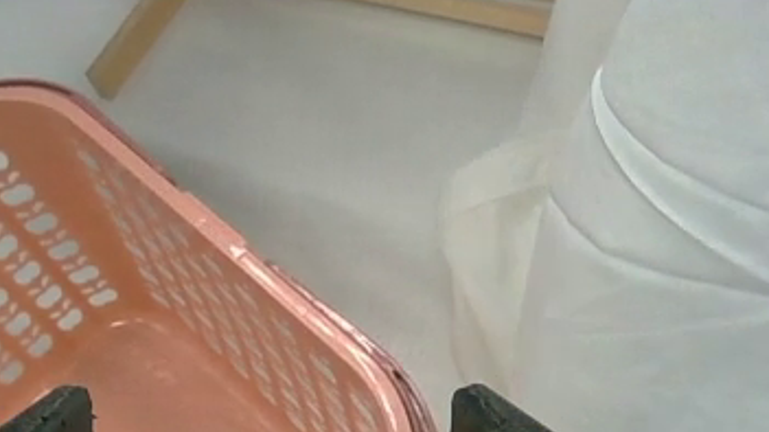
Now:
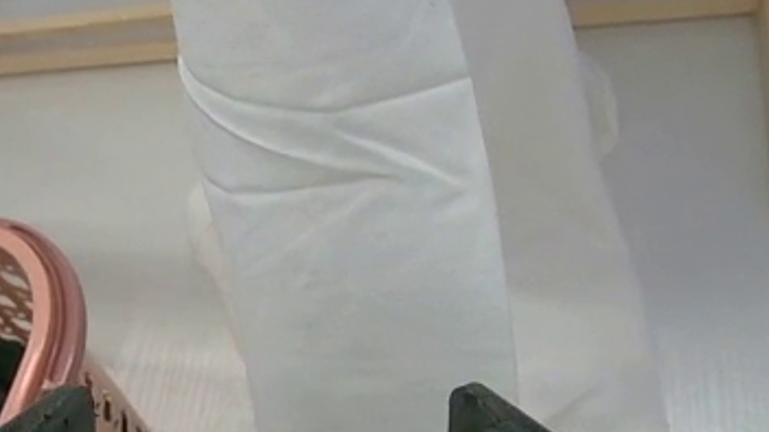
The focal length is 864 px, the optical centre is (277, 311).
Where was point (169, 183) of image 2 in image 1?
[428, 152]
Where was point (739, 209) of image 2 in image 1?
out of view
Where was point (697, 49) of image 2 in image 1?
out of view
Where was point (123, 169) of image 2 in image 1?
[384, 123]
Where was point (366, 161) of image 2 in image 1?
out of view
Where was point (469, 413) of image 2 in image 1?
on the gripper
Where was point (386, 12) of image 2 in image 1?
out of view
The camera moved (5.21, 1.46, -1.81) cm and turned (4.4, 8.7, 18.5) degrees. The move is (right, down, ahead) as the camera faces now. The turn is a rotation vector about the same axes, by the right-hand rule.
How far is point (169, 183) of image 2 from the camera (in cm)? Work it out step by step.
In image 1: (428, 152)
Lens distortion: small
Corrected for the turn = (428, 152) rotated by (-4.4, -8.7, -18.5) degrees = (250, 202)
Disparity in x = 250 - 169 = 81 px
Pixels from centre = 250 - 277 = -27 px
Depth = (focal length × move right - pixels from centre × move ahead) / disparity = (864 × 5.21 - (-27) × (-1.81)) / 81 = (4501.44 - 48.87) / 81 = 4452.57 / 81 = 55.0 cm
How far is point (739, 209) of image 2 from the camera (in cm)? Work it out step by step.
In image 1: out of view, so can't triangulate
Estimated depth ≈ 44.1 cm
